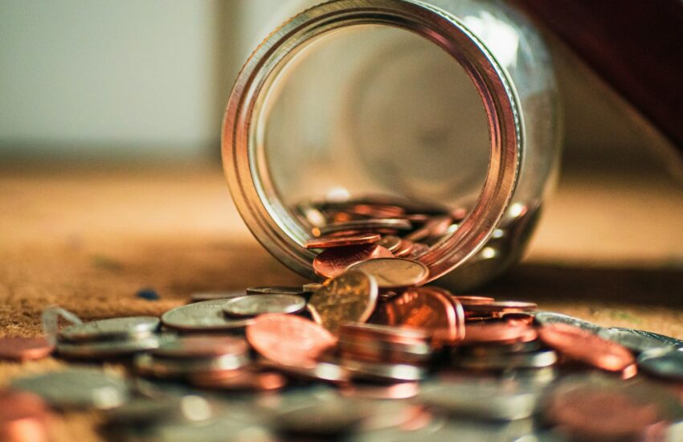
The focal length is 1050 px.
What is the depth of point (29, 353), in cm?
22.5
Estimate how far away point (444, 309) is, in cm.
22.8
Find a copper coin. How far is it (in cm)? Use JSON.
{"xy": [239, 380], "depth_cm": 20.4}
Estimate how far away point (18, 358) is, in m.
0.224
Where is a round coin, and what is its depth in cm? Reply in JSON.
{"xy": [76, 388], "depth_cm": 20.2}
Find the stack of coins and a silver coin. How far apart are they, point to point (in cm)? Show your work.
Stack of coins: pixel (195, 358), depth: about 20.6 cm
Silver coin: pixel (480, 399), depth: about 19.6 cm
Gap in the image plane: about 5.5 cm
Depth gap = 20.6 - 19.6 = 1.0 cm
Straight-line distance = sqrt(gap in the image plane^2 + depth gap^2) = sqrt(5.5^2 + 1.0^2) = 5.6 cm
